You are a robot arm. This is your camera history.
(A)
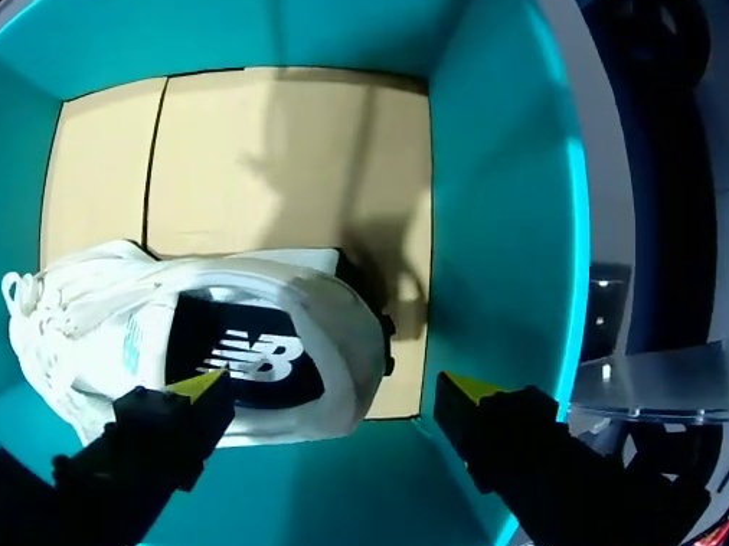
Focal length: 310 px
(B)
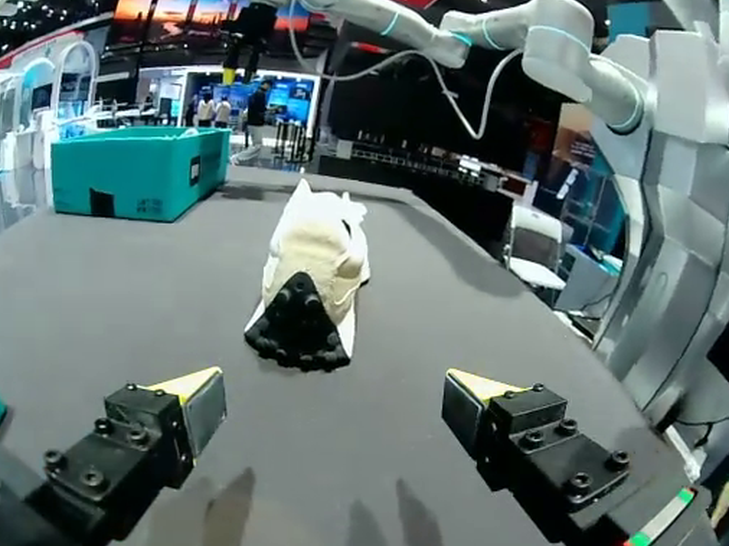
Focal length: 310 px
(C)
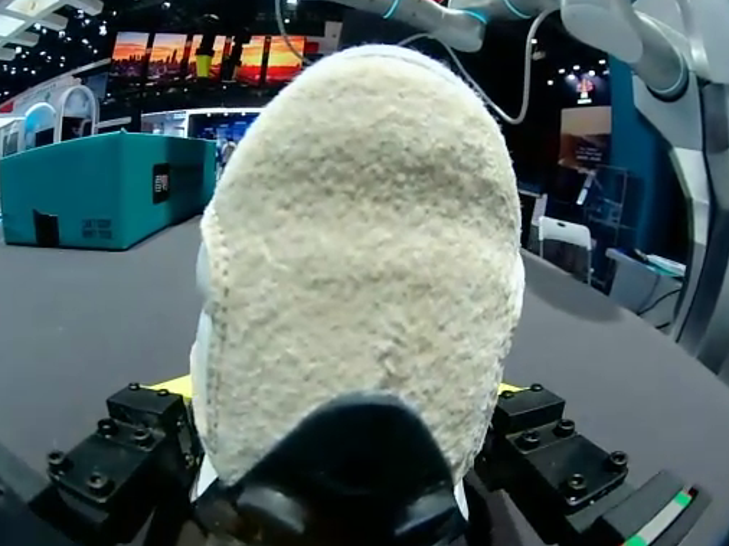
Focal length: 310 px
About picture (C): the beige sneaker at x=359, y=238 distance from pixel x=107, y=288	261 mm.
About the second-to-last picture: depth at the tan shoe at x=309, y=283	203 mm.
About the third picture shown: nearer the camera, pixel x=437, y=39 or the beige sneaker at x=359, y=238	The beige sneaker at x=359, y=238.
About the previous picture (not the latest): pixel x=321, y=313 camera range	213 mm.
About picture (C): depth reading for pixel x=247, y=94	4358 mm.
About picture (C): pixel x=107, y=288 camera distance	192 mm.
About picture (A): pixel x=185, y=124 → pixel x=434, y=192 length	195 mm.
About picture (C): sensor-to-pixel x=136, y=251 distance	283 mm.
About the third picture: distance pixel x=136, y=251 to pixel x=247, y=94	5398 mm.
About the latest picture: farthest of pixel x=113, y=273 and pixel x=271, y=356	Pixel x=113, y=273.
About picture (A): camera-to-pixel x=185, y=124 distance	182 mm.
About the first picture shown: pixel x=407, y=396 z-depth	216 mm.
